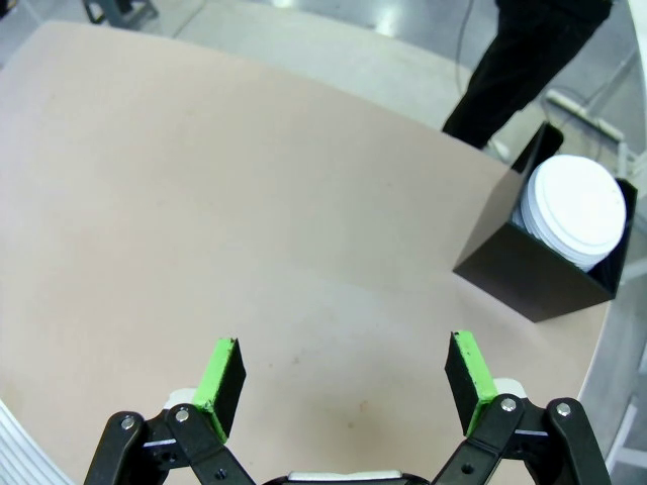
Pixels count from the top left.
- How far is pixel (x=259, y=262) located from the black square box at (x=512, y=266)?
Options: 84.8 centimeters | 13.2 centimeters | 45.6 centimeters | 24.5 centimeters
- 24.5 centimeters
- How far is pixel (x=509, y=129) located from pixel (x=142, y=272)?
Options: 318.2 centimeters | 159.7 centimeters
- 159.7 centimeters
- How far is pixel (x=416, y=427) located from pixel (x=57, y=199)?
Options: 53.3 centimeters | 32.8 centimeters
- 53.3 centimeters
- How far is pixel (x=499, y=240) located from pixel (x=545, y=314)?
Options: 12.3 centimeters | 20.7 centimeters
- 12.3 centimeters
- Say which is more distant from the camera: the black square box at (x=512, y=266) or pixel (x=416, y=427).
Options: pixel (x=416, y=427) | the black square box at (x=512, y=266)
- pixel (x=416, y=427)
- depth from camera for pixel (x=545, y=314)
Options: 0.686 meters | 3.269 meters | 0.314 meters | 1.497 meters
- 0.314 meters
